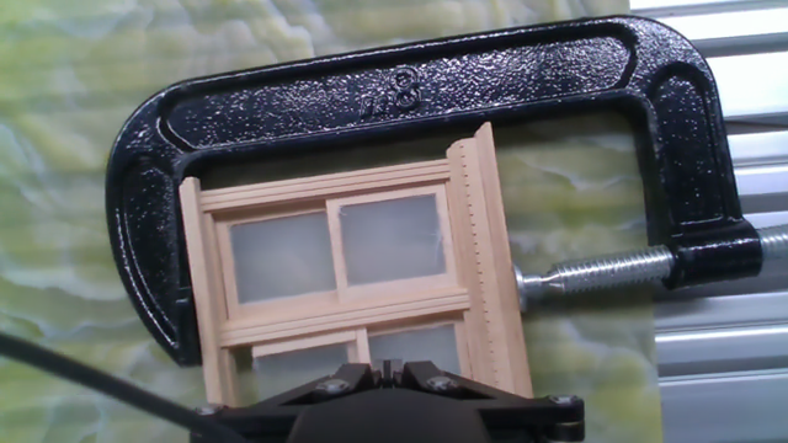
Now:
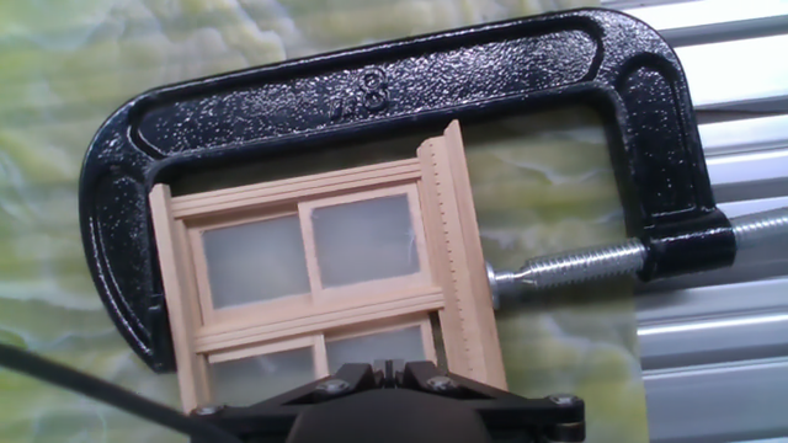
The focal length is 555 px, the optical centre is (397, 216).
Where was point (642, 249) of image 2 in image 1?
[669, 256]
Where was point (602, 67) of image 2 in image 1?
[635, 74]
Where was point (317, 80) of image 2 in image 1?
[348, 78]
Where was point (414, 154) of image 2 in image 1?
[443, 155]
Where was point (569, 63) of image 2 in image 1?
[602, 69]
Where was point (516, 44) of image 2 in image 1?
[549, 49]
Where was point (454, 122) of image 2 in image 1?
[487, 124]
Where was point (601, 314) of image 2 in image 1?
[623, 320]
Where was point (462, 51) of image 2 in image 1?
[495, 53]
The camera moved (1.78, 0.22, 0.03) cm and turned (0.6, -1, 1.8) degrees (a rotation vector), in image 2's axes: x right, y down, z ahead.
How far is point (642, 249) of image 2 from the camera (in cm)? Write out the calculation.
Match in image 1: (669, 256)
Lens distortion: small
With the camera's turn undone = (669, 256) rotated by (-0.6, 1, -1.8) degrees = (683, 253)
Disparity in x = 683 - 642 = 41 px
Pixels from centre = 683 - 397 = 286 px
Depth = (focal length * move right - pixels from centre * move ahead) / disparity = (555 * 1.78 - 286 * 0.03) / 41 = (987.9 - 8.58) / 41 = 979.32 / 41 = 23.9 cm
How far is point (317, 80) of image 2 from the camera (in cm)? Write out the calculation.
Match in image 1: (348, 78)
Lens distortion: small
With the camera's turn undone = (348, 78) rotated by (-0.6, 1, -1.8) degrees = (354, 86)
Disparity in x = 354 - 317 = 37 px
Pixels from centre = 354 - 397 = -43 px
Depth = (focal length * move right - pixels from centre * move ahead) / disparity = (555 * 1.78 - (-43) * 0.03) / 37 = (987.9 - (-1.29)) / 37 = 989.19 / 37 = 26.7 cm
